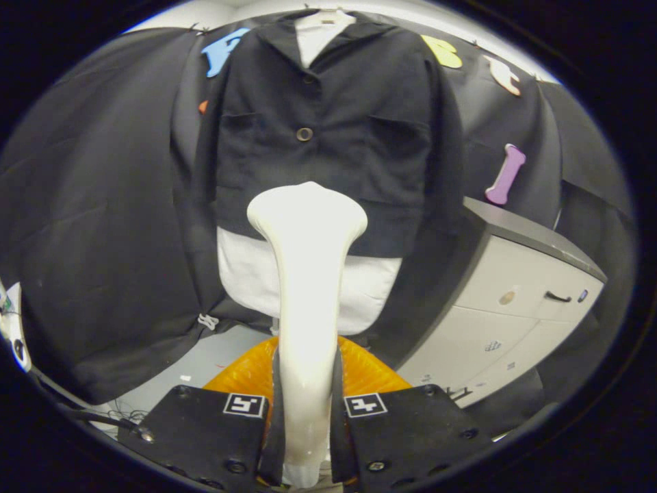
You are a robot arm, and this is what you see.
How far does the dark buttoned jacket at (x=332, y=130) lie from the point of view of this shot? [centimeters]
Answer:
approximately 28.4 centimeters
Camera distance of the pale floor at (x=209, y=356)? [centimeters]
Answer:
approximately 99.3 centimeters
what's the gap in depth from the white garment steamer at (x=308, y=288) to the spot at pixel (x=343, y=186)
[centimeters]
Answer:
approximately 18.9 centimeters
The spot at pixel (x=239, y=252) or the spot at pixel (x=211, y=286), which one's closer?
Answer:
the spot at pixel (x=239, y=252)
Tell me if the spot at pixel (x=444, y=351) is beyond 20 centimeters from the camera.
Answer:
yes
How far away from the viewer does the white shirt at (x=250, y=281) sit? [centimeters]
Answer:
approximately 38.3 centimeters
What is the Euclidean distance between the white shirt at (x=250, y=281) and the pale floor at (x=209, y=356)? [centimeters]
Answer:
approximately 105.4 centimeters
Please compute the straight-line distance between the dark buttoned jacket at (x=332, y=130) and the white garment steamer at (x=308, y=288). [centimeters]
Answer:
approximately 27.6 centimeters
